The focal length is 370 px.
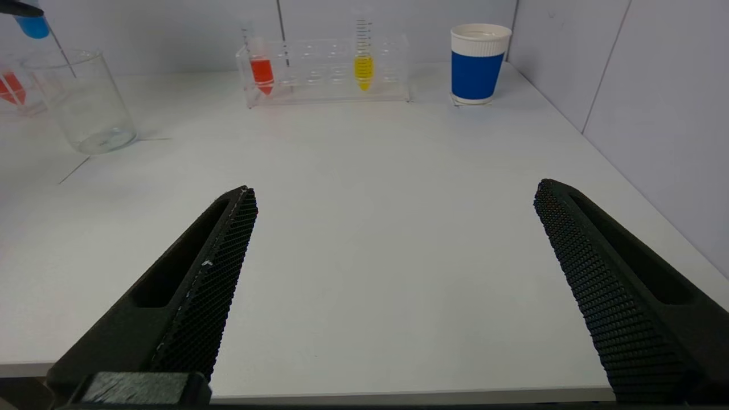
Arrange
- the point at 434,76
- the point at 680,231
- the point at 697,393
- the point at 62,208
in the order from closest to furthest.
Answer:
the point at 697,393, the point at 680,231, the point at 62,208, the point at 434,76

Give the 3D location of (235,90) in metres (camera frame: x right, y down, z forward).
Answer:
(-0.212, -0.192, 0.595)

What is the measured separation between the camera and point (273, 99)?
0.546 meters

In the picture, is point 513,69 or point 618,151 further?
point 513,69

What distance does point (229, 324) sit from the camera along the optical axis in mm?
248

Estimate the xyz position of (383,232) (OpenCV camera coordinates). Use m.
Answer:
(0.013, 0.019, 0.318)

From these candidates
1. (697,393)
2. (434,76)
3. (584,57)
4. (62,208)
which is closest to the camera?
(697,393)

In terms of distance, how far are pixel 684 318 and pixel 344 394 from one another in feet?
0.587

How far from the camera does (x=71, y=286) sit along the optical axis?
0.281 meters

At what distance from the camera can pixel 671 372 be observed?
6.8 cm

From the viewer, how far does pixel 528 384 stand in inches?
8.26

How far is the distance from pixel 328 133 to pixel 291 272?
22.9cm

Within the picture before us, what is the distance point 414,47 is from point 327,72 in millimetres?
202

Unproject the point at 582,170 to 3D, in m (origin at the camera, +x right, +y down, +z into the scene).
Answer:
(0.223, -0.041, 0.383)

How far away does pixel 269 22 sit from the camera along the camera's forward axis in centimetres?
63.0

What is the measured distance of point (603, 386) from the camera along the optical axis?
0.207m

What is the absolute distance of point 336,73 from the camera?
0.549 meters

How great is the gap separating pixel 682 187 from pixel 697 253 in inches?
2.16

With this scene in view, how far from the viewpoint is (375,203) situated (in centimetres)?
35.0

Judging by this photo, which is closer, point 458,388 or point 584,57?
point 458,388

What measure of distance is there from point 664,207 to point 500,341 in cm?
21.6

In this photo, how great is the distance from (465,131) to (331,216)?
0.720 ft

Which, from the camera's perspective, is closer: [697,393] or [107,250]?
[697,393]
